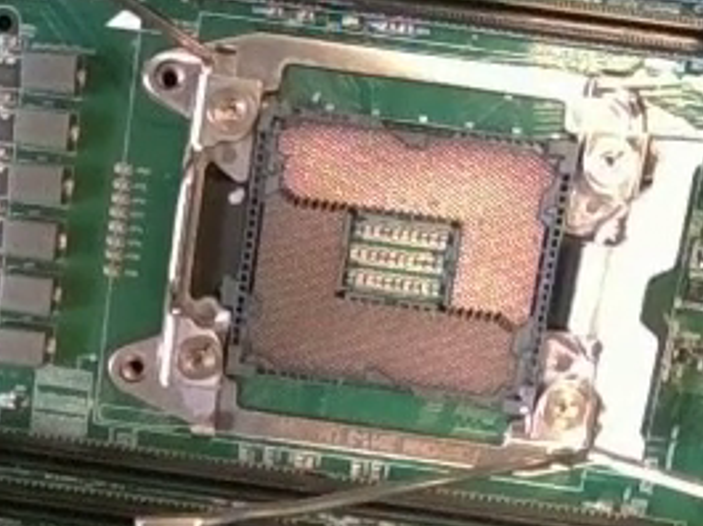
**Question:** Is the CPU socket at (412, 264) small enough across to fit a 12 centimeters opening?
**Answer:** Yes.

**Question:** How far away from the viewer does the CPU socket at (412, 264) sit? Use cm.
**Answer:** I'd say 19.9 centimeters.

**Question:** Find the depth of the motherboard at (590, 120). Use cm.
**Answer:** Close to 19.3 centimeters.

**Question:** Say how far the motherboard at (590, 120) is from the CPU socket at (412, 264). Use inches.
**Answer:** 1.6 inches

